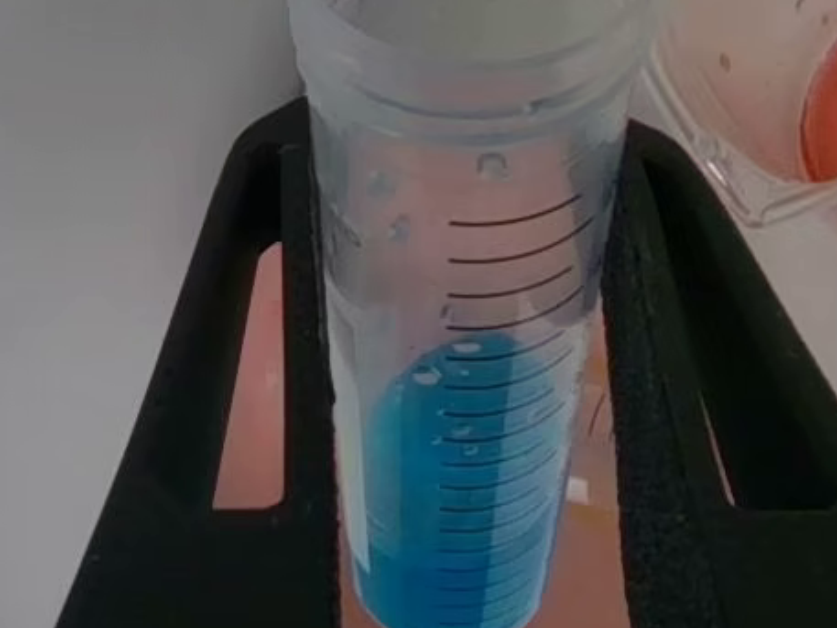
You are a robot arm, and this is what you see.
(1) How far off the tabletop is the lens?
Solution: about 305 mm
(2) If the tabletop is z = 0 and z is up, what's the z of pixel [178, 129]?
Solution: about 50 mm
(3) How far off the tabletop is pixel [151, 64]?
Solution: about 70 mm
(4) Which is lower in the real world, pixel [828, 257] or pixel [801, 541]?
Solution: pixel [828, 257]
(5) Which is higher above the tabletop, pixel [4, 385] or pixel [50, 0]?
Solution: pixel [50, 0]
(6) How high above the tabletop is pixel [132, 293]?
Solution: about 41 mm
